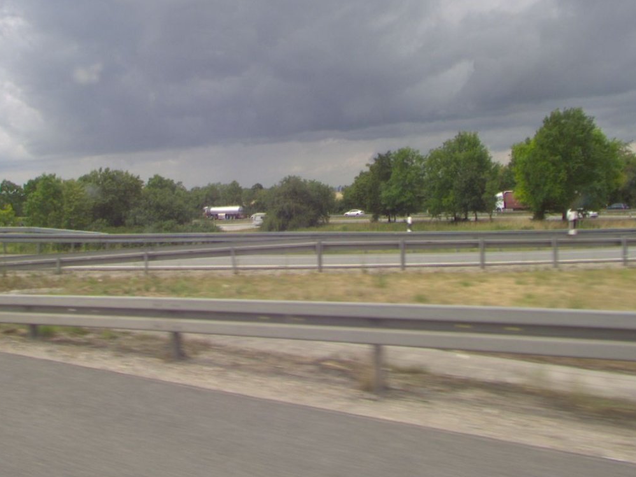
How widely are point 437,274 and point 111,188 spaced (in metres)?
69.1

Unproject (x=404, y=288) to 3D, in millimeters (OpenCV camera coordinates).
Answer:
(1598, 903, 12236)

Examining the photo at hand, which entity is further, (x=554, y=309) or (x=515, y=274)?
(x=515, y=274)

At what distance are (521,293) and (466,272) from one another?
347 centimetres

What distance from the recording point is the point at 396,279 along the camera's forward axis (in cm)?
1359

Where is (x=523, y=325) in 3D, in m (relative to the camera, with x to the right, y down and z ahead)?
(2.67, 1.08, 8.76)

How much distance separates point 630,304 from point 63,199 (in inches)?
2908

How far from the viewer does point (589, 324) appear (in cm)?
890

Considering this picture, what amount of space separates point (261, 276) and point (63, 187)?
2749 inches

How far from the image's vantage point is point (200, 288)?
1180 centimetres

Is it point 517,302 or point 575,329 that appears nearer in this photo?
point 575,329

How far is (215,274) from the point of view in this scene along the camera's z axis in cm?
1433

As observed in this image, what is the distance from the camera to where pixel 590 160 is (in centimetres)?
6979

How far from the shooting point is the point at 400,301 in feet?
34.3

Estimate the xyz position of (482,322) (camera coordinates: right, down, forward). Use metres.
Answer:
(2.23, 1.10, 9.07)

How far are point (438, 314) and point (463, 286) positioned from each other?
3024 millimetres

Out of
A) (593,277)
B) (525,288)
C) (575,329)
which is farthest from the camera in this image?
(593,277)

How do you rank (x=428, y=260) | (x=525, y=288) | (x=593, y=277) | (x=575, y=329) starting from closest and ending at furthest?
(x=575, y=329)
(x=525, y=288)
(x=593, y=277)
(x=428, y=260)

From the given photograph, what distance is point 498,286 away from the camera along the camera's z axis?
12.7 meters

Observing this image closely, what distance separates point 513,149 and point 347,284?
7461 centimetres

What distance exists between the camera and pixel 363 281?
42.8 feet

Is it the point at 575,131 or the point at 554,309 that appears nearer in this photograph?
the point at 554,309

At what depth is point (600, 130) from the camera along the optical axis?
259ft
